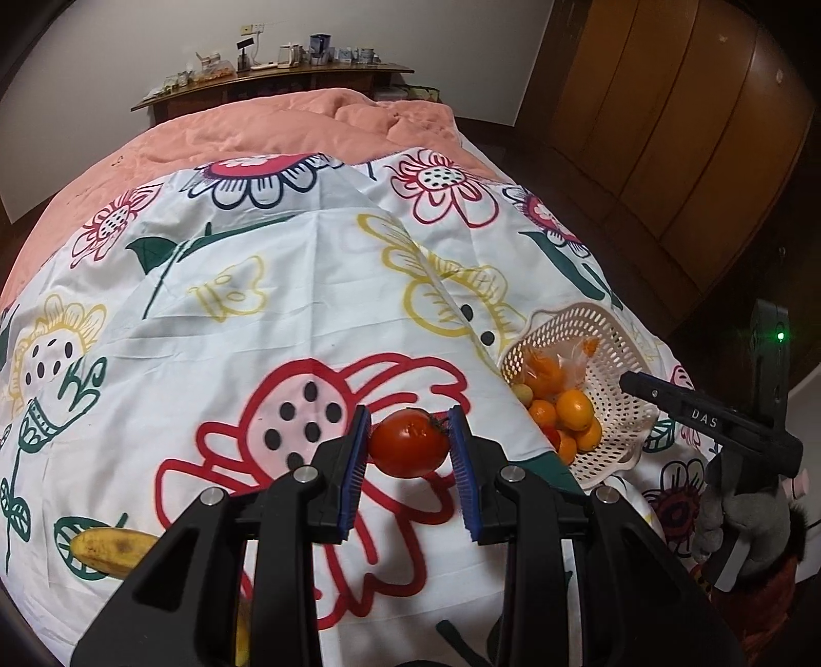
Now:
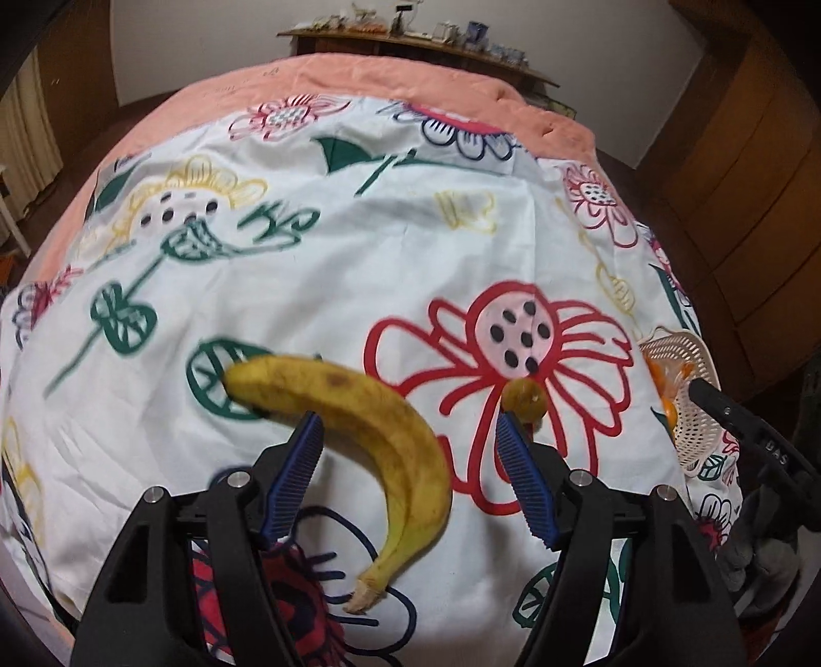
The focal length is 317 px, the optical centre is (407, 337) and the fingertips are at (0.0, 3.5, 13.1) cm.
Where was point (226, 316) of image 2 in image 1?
[60, 499]
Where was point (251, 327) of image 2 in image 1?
[76, 503]
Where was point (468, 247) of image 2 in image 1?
[235, 340]
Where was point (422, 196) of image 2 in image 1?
[185, 300]
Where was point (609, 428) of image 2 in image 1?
[435, 514]
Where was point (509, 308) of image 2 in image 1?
[287, 399]
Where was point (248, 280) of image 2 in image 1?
[66, 460]
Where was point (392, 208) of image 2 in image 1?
[158, 329]
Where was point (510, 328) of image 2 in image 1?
[289, 425]
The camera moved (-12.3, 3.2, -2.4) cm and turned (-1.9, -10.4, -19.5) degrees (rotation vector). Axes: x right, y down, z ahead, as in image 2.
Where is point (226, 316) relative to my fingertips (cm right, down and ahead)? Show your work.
Same point in image 1: (60, 499)
Lens distortion: too large to triangulate
Depth ≈ 14.3 cm
Right of the camera ≈ -9.3 cm
Down from the camera ≈ -1.1 cm
From the fingertips = (right, down, depth) - fingertips = (-9.3, -1.1, 14.3) - (0.0, 3.5, 13.1) = (-9.3, -4.6, 1.2) cm
Between the fingers? no
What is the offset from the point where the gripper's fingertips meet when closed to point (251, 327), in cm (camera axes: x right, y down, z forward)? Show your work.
Same point in image 1: (76, 503)
Lens distortion: too large to triangulate
Depth ≈ 14.8 cm
Right of the camera ≈ -8.0 cm
Down from the camera ≈ -0.5 cm
From the fingertips = (right, down, depth) - fingertips = (-8.0, -0.5, 14.8) - (0.0, 3.5, 13.1) = (-8.0, -4.0, 1.7) cm
Between the fingers? no
